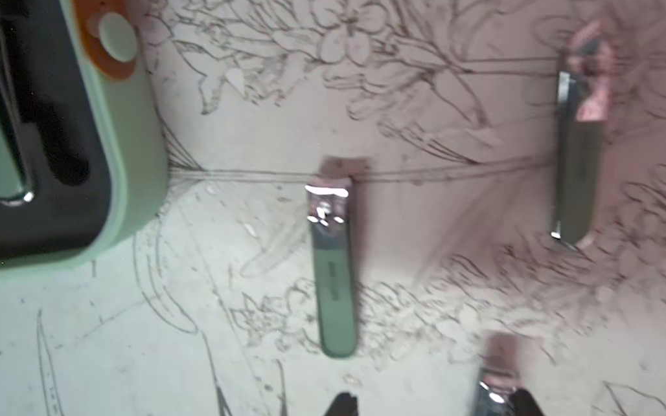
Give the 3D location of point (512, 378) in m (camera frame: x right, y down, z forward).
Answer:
(0.059, 0.052, 0.138)

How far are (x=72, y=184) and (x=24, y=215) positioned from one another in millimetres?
17

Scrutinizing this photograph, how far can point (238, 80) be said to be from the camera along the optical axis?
132 mm

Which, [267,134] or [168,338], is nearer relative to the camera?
[267,134]

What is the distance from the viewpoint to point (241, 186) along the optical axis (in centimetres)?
14.1

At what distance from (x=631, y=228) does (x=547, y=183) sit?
2.9 centimetres

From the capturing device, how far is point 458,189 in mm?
125

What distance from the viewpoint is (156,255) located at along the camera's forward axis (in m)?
0.155

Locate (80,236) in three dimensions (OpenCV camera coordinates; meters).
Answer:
(-0.068, 0.006, 0.143)

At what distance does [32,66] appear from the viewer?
133 mm

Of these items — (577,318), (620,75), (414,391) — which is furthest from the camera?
(414,391)

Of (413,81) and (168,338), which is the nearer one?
(413,81)

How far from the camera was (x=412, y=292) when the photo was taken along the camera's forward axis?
13.8cm

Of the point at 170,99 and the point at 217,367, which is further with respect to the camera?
the point at 217,367

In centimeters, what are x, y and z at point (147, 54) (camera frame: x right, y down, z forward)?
(-5.0, -4.1, 13.6)

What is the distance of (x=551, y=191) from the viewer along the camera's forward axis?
118 mm

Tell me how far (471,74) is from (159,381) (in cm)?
13.9

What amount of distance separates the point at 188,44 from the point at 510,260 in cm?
11.1

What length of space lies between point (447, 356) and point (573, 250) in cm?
5.1

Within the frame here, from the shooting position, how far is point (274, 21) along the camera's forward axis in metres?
0.124

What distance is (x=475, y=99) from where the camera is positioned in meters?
0.116

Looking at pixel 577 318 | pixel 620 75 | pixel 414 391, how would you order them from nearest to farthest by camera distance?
pixel 620 75
pixel 577 318
pixel 414 391

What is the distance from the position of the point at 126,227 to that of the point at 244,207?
0.030m
